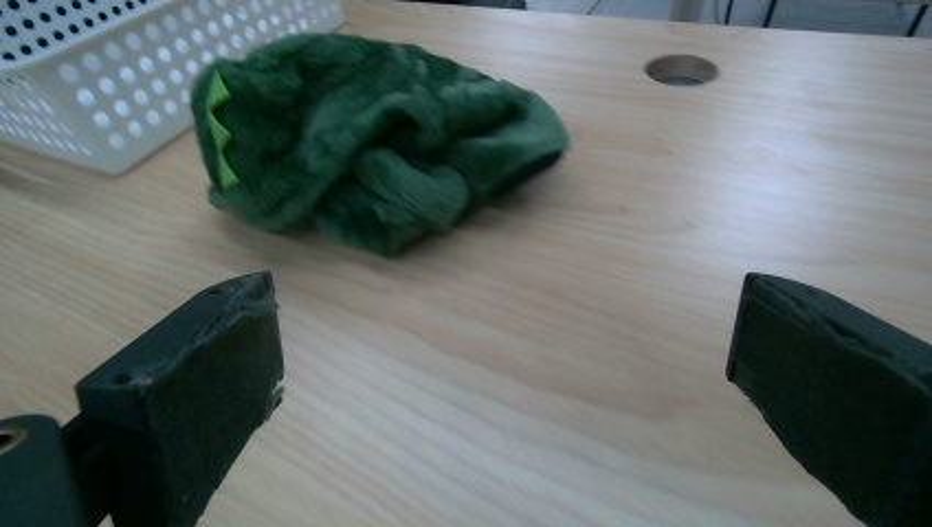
> From this photo, how wide is the green fabric at (363, 139)? I need it in cm. Return JSON.
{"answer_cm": 10.3}
> How much does the green fabric at (363, 139) measure along its longest side? I need it in cm. Return JSON.
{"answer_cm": 16.5}
